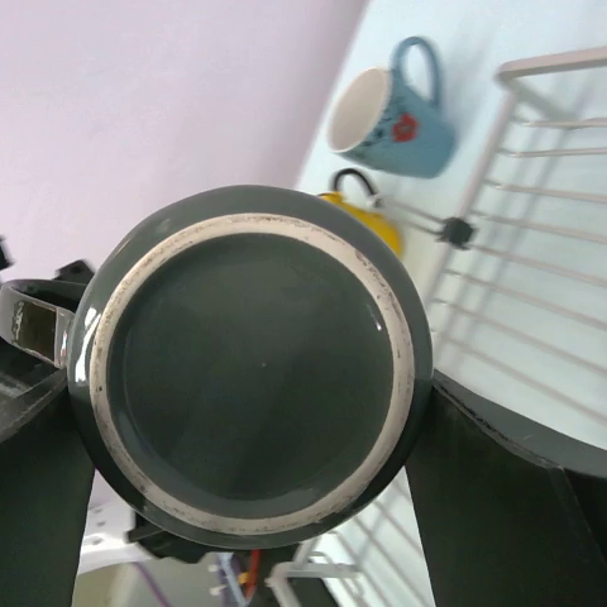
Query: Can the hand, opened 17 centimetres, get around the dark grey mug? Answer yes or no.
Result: yes
